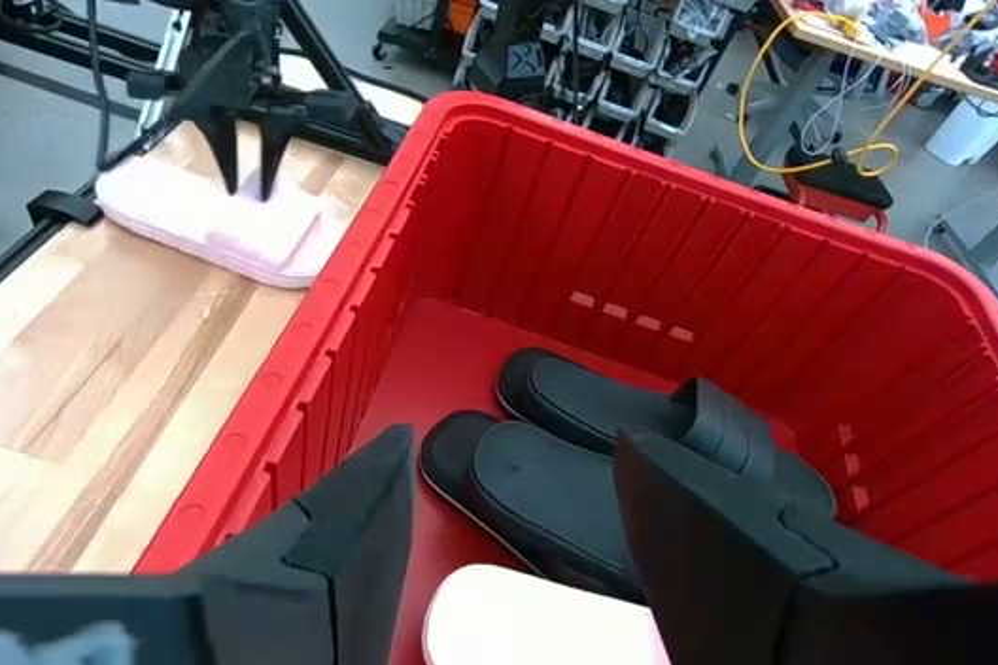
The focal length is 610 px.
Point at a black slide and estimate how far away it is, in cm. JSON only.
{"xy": [554, 393], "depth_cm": 47.0}
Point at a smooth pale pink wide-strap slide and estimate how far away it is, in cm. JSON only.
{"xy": [516, 626], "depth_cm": 35.3}
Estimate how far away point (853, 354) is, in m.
0.496
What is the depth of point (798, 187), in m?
2.352
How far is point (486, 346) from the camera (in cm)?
56.0
